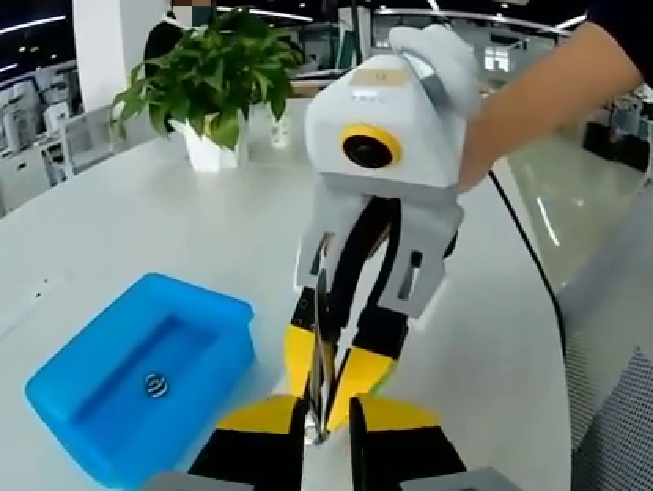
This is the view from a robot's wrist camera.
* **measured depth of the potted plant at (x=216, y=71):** 478 mm
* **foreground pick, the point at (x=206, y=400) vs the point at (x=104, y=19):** the point at (x=206, y=400)
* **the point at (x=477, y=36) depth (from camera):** 4537 mm
